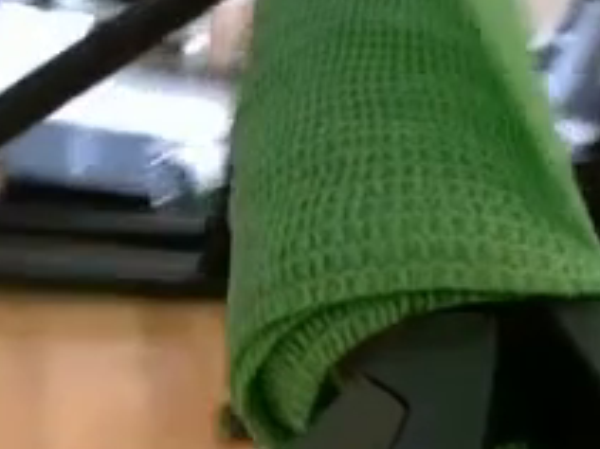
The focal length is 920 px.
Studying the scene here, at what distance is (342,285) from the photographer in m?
0.095

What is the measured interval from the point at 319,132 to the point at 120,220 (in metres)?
0.488

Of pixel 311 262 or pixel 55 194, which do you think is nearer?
pixel 311 262

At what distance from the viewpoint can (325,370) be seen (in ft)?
0.311

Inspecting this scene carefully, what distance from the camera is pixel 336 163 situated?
10.8cm

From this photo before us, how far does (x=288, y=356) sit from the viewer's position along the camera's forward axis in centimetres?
9.8

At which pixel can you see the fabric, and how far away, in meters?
[390, 160], 0.105 meters

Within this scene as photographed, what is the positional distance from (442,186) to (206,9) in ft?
1.313

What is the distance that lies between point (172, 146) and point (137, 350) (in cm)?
21.0

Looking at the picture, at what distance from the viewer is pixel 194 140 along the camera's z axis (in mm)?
699

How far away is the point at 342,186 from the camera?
105mm

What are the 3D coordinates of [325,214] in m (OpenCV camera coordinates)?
(0.003, -0.001, 0.103)

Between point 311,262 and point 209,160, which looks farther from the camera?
point 209,160

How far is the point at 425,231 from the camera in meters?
0.096

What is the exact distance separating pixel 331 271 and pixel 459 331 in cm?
1.8

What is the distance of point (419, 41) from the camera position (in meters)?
0.123

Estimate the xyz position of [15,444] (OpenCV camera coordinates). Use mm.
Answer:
(-127, 99, 443)

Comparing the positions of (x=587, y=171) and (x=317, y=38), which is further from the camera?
(x=587, y=171)
